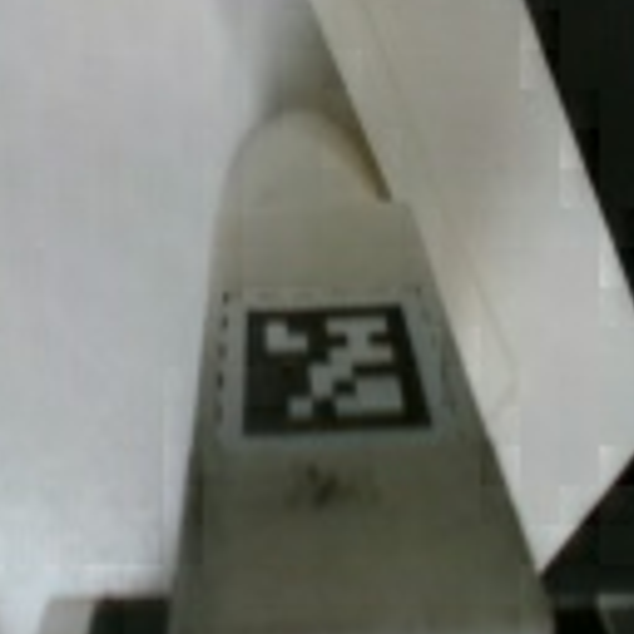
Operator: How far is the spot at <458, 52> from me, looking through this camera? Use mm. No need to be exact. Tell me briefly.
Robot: Roughly 126 mm.
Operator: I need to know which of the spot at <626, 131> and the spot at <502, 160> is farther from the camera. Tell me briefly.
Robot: The farther one is the spot at <626, 131>.
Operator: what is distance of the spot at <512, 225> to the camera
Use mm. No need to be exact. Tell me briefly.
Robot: The spot at <512, 225> sits about 133 mm away.
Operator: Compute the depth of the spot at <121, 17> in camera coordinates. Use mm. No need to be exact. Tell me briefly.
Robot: It's about 146 mm away.
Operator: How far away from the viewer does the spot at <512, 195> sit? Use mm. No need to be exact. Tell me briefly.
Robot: Approximately 132 mm.
